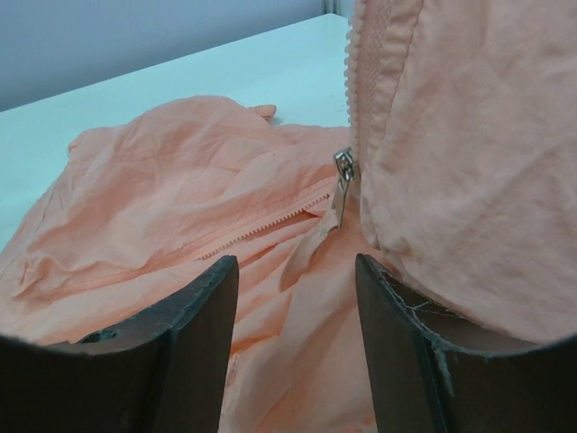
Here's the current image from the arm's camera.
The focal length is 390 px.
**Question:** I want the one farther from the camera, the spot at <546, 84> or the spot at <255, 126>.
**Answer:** the spot at <255, 126>

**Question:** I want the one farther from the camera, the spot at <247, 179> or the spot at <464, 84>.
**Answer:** the spot at <247, 179>

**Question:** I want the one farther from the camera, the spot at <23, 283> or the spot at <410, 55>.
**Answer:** the spot at <23, 283>

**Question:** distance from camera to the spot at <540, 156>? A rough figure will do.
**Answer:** roughly 8 centimeters

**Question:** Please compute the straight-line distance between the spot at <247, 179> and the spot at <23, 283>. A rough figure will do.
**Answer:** roughly 19 centimeters

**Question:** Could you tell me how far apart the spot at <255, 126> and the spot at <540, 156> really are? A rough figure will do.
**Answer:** roughly 31 centimeters

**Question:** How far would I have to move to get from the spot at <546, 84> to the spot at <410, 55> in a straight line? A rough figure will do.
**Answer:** roughly 4 centimeters

